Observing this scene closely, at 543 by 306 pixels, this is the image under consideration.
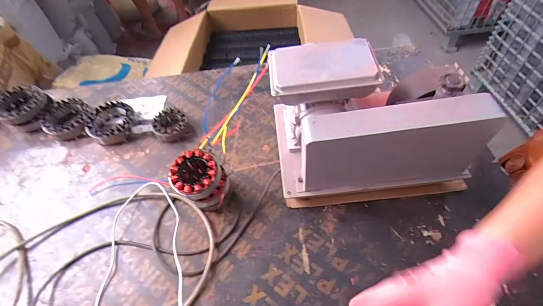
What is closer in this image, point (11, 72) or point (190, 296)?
point (190, 296)

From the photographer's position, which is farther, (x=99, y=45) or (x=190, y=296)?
(x=99, y=45)

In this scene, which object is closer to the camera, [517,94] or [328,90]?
[328,90]

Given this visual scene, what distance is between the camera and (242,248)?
54.1 centimetres

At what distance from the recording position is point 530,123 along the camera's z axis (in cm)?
114.2

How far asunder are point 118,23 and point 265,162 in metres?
2.02

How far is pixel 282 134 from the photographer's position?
2.044 ft

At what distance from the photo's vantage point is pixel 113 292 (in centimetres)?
51.1

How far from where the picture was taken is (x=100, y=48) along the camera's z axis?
1.73m

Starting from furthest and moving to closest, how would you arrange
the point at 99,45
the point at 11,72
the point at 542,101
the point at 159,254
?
the point at 99,45, the point at 542,101, the point at 11,72, the point at 159,254

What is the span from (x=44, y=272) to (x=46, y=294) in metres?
0.05

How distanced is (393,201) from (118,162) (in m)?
0.61

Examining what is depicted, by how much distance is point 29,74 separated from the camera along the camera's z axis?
3.392 ft

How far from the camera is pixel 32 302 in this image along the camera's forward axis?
1.683 feet

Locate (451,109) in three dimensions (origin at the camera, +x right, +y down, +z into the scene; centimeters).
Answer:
(27.1, -6.6, 43.3)

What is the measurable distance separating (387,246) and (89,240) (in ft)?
1.87

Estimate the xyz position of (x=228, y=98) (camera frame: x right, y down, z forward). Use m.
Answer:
(-0.115, -0.146, 0.777)

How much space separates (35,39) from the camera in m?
1.30

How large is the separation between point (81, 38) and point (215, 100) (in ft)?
4.22

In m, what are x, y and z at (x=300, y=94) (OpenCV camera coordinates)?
(0.047, -0.096, 0.471)

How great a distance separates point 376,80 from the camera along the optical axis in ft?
1.51

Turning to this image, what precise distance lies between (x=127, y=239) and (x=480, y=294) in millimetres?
564

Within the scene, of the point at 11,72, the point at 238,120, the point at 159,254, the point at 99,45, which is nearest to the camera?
the point at 159,254
